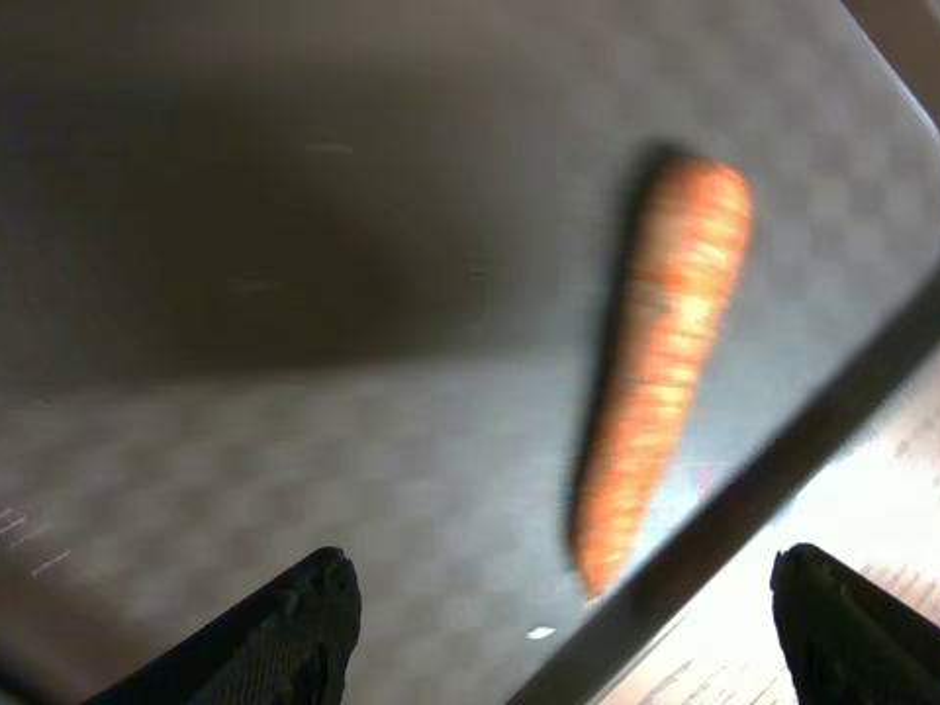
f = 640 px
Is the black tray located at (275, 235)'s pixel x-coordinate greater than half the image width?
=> no
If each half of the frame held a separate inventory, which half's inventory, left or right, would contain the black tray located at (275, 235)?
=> left
